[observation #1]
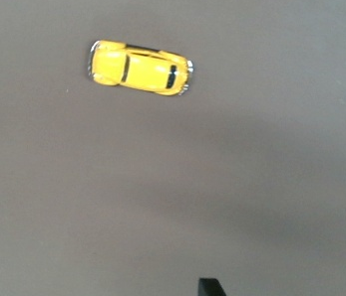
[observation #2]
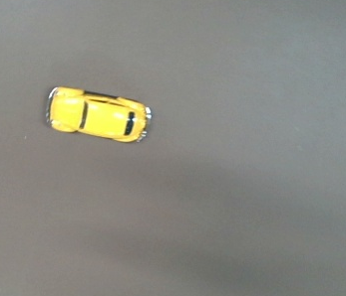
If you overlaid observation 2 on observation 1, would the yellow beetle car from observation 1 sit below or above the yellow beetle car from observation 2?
above
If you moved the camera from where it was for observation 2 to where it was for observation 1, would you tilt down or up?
down
